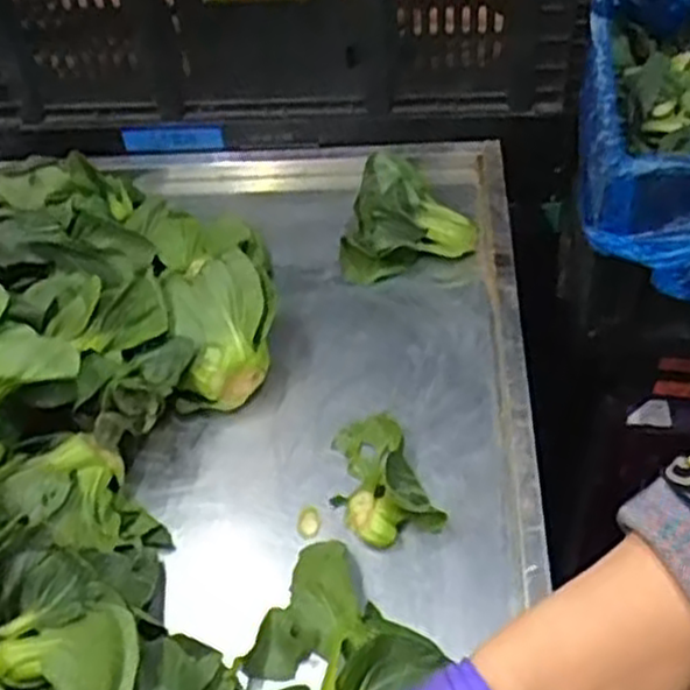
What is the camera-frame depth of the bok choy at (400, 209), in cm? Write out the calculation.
Opposite edges: (340, 238), (477, 238)
Physical size across the line of sight: about 12.5 cm
Apparent size = 477 - 340 = 137 px
Focal length: about 890 px
Distance from the camera = focal length * physical size / apparent size = 890 * 12.5 / 137 = 81.2 cm
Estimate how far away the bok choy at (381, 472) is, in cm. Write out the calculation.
Opposite edges: (368, 415), (429, 531)
Physical size across the line of sight: about 9.8 cm
Apparent size = sqrt((429 - 368)^2 + (531 - 415)^2) = 131 px
Distance from the camera = focal length * physical size / apparent size = 890 * 9.8 / 131 = 66.6 cm
